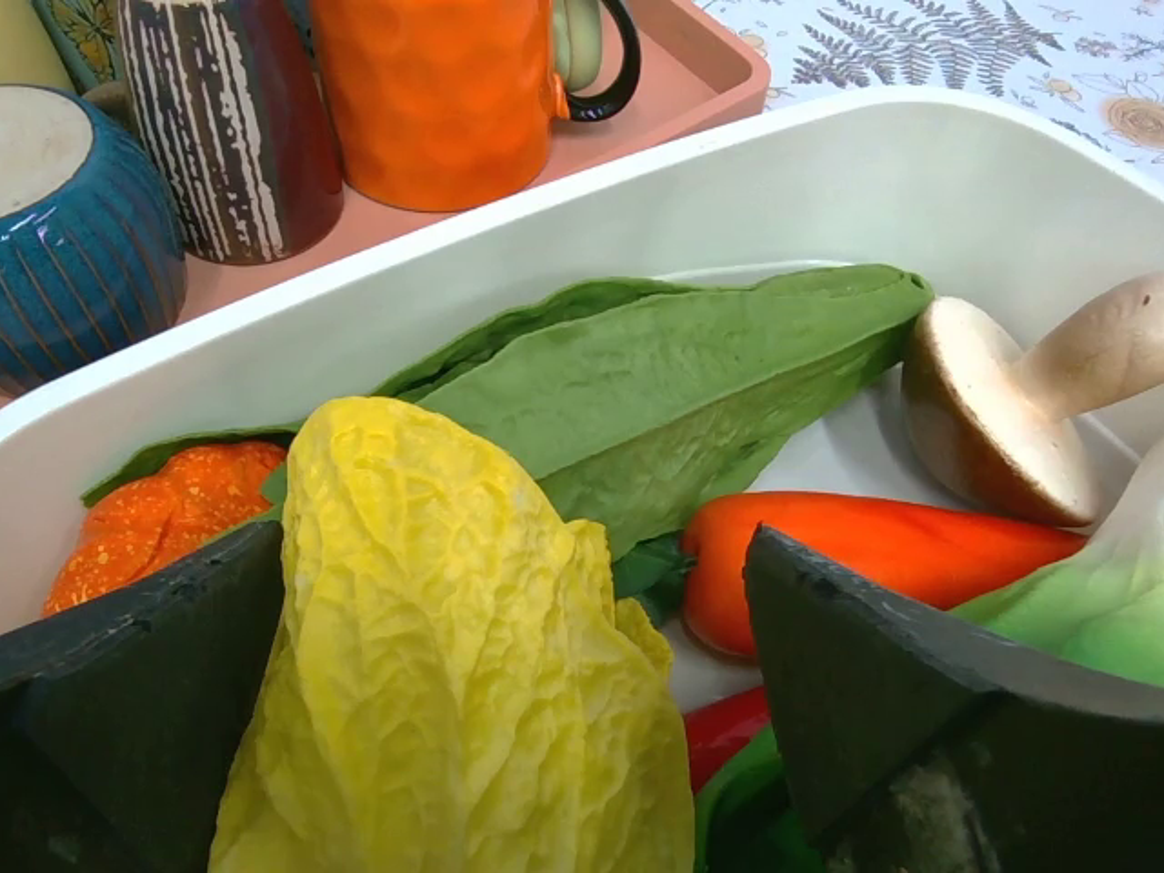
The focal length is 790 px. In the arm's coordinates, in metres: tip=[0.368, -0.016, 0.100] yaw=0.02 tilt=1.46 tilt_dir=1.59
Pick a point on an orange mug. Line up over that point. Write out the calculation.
Orange mug: at (444, 86)
Spot straight below the gripper: (508, 543)
Gap right in the image ≈ -0.023 m
Gap up in the image ≈ 0.172 m
Image right, in the arm's axes = (cos(yaw), sin(yaw)) = (cos(0.02), sin(0.02)) = (1.000, 0.020)
Image up, in the arm's axes = (-sin(yaw), cos(yaw)) = (-0.020, 1.000)
Move = gap right × image right + gap up × image up = -0.023 × (1.000, 0.020) + 0.172 × (-0.020, 1.000) = (-0.026, 0.172) m
New position = tip + move = (0.368, -0.016) + (-0.026, 0.172) = (0.342, 0.156) m
Distance to move = √((-0.026)² + 0.172²) = 0.174 m
Lined up before the move (within 0.02 m)? 0.174 ≥ 0.02, so no
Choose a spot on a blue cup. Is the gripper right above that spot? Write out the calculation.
Blue cup: at (4, 208)
Spot straight below the gripper: (508, 543)
Gap right in the image ≈ -0.132 m
Gap up in the image ≈ 0.096 m
Image right, in the arm's axes = (cos(yaw), sin(yaw)) = (cos(0.02), sin(0.02)) = (1.000, 0.020)
Image up, in the arm's axes = (-sin(yaw), cos(yaw)) = (-0.020, 1.000)
Move = gap right × image right + gap up × image up = -0.132 × (1.000, 0.020) + 0.096 × (-0.020, 1.000) = (-0.134, 0.093) m
New position = tip + move = (0.368, -0.016) + (-0.134, 0.093) = (0.234, 0.077) m
Distance to move = √((-0.134)² + 0.093²) = 0.163 m
Lined up (within 0.02 m)? 0.163 ≥ 0.02, so no
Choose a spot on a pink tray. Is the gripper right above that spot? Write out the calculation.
Pink tray: at (706, 71)
Spot straight below the gripper: (508, 543)
Gap right in the image ≈ 0.086 m
Gap up in the image ≈ 0.260 m
Image right, in the arm's axes = (cos(yaw), sin(yaw)) = (cos(0.02), sin(0.02)) = (1.000, 0.020)
Image up, in the arm's axes = (-sin(yaw), cos(yaw)) = (-0.020, 1.000)
Move = gap right × image right + gap up × image up = 0.086 × (1.000, 0.020) + 0.260 × (-0.020, 1.000) = (0.081, 0.262) m
New position = tip + move = (0.368, -0.016) + (0.081, 0.262) = (0.449, 0.246) m
Distance to move = √(0.081² + 0.262²) = 0.274 m
Lined up (within 0.02 m)? 0.274 ≥ 0.02, so no
